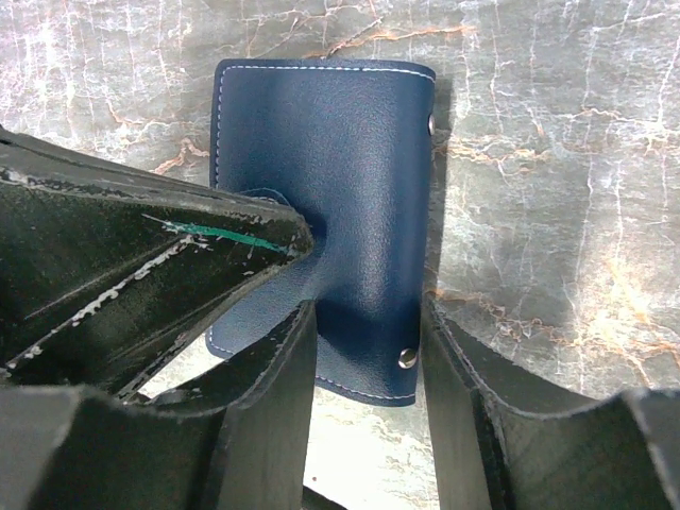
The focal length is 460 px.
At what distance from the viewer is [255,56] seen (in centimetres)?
17.2

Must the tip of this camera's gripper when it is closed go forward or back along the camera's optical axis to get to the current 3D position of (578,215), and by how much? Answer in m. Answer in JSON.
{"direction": "back", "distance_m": 0.018}

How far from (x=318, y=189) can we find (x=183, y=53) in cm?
8.9

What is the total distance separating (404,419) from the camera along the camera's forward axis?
16.0 centimetres

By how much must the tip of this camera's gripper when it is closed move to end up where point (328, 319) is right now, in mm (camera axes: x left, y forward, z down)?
(13, 0, 4)

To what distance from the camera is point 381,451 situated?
0.540 feet

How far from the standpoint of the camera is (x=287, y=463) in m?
0.093

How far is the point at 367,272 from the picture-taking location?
142 mm

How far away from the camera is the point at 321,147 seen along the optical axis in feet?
0.472

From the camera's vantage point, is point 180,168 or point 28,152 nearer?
point 28,152

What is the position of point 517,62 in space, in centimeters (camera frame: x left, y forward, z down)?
(-5.4, 13.5, -5.8)

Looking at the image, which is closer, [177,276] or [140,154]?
[177,276]

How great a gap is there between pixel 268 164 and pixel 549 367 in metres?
0.111

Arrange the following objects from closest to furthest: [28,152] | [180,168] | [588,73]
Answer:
[28,152] → [588,73] → [180,168]

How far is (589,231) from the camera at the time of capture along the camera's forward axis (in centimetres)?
13.1

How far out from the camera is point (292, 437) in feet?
0.320

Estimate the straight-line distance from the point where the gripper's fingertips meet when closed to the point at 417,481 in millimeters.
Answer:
66

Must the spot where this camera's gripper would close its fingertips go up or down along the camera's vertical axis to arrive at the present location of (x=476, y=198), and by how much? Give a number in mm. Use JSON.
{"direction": "up", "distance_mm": 35}

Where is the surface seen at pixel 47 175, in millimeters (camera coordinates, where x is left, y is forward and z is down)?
(60, 98, -16)

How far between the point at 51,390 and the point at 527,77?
5.54 inches

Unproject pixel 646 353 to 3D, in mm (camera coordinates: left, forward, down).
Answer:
(-89, 127, 29)

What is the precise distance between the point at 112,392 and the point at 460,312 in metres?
0.102

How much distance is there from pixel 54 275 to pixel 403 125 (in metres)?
0.097

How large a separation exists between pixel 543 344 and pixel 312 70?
111 millimetres

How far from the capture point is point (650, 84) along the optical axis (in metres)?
0.121

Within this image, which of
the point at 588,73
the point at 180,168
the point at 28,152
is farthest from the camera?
the point at 180,168

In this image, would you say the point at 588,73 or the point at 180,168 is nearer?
the point at 588,73
